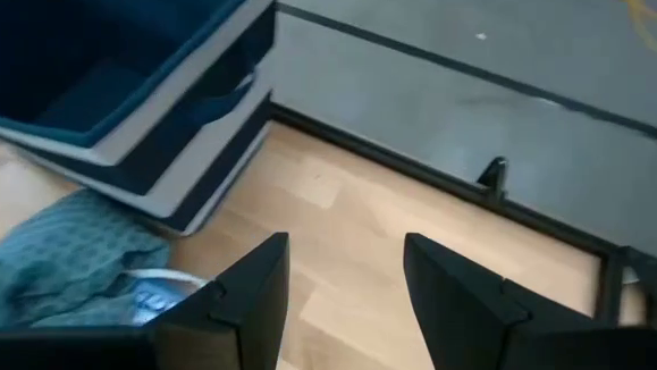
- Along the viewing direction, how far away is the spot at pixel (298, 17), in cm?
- That's 208.9 cm.
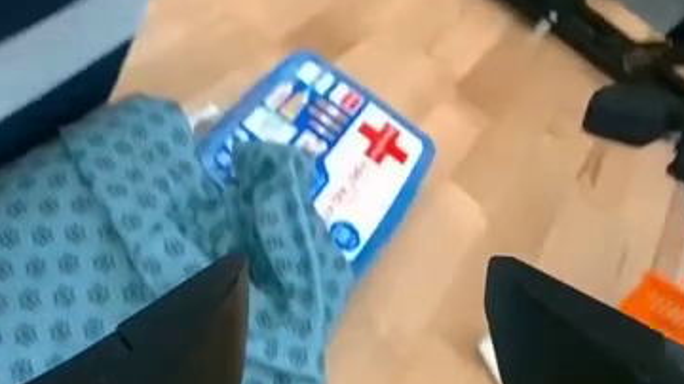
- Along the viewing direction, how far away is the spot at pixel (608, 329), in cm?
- That's 7.9 cm.
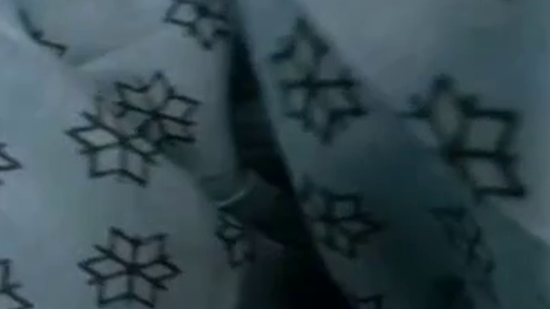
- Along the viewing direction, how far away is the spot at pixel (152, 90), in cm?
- That's 7.8 cm.
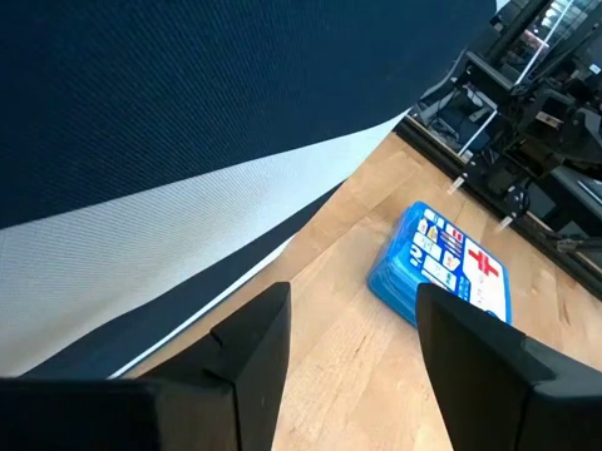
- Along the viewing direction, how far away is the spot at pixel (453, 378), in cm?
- That's 8.2 cm.
